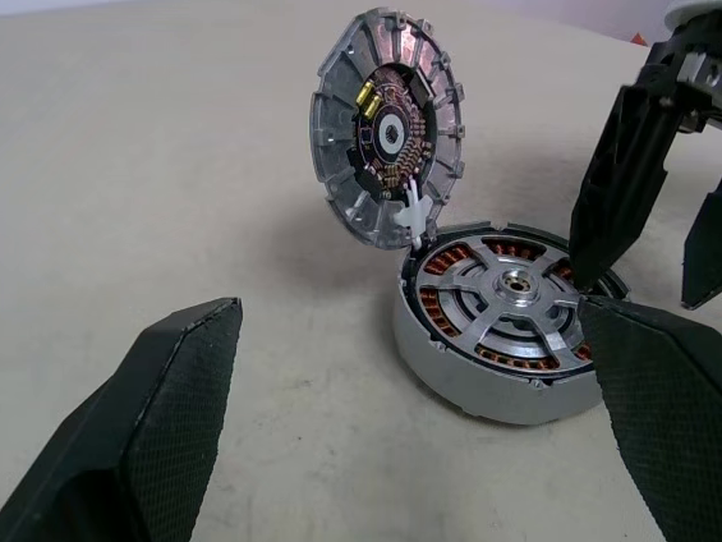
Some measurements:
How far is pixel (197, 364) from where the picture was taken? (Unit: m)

Around 0.080 m.

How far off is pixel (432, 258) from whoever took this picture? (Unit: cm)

20.5 cm or so.

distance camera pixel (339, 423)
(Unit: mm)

Around 170 mm.

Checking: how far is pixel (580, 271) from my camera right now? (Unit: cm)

Close to 19.5 cm.

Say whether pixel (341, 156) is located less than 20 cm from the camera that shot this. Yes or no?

yes

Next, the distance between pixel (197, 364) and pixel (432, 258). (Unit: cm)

About 13.8 cm, straight-line.

